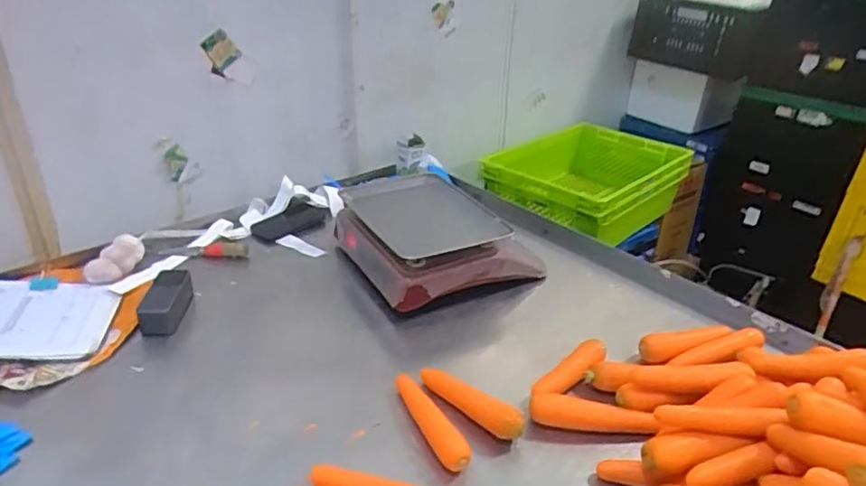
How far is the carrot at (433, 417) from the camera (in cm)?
79.3
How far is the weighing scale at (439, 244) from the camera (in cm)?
120.3
